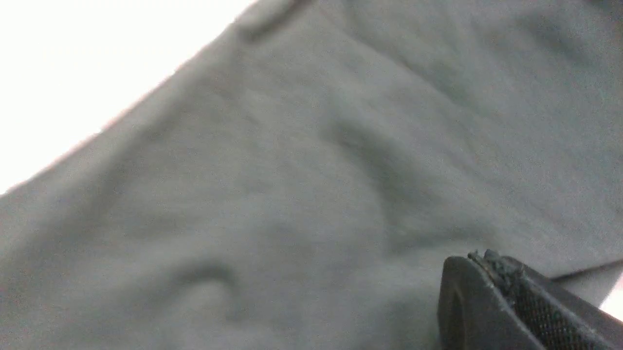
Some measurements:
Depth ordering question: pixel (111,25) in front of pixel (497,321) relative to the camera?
No.
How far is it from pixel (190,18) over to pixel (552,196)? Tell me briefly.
Around 20.5 cm, point to point.
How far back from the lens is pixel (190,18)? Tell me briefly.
24.0 cm or so.
